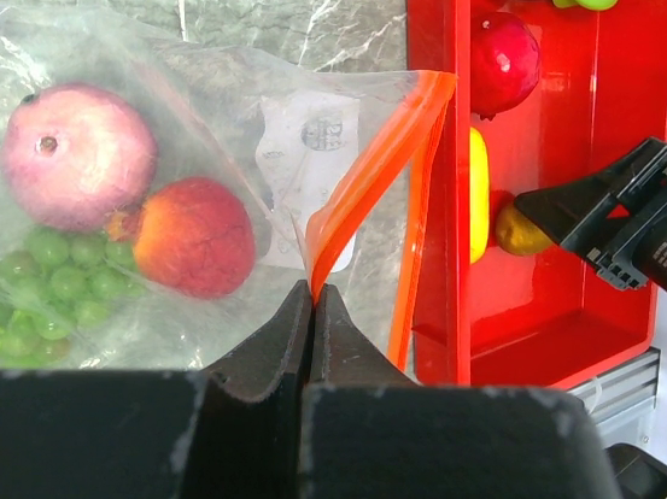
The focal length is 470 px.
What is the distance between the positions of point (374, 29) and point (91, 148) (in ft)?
0.777

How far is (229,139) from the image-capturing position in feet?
1.038

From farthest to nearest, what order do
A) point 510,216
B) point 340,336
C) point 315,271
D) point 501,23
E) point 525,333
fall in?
point 525,333
point 510,216
point 501,23
point 315,271
point 340,336

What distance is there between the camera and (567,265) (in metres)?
0.532

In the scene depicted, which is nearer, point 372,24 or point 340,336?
point 340,336

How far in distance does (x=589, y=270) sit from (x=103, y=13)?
21.07 inches

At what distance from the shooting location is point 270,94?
32.6 centimetres

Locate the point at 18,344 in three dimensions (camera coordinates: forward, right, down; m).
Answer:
(0.263, -0.175, 0.053)

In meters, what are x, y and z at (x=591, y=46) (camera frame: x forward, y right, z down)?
(0.487, 0.274, -0.216)

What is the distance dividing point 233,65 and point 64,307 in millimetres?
185

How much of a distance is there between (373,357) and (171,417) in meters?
0.059

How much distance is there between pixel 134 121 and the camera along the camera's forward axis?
247 millimetres

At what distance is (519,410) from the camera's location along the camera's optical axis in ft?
0.105

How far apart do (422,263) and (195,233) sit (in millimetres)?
210

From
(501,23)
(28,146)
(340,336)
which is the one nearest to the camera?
(340,336)

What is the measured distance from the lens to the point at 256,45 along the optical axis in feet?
1.054

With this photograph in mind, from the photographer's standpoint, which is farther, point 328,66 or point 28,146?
point 328,66

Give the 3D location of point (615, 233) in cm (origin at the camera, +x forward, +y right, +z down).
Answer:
(35.9, 21.8, -1.3)

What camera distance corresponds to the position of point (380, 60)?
0.371m

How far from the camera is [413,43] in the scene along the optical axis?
0.370 metres

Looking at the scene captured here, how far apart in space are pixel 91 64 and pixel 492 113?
11.48 inches

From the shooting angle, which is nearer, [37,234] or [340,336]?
[340,336]

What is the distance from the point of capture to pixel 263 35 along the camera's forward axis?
1.058 ft
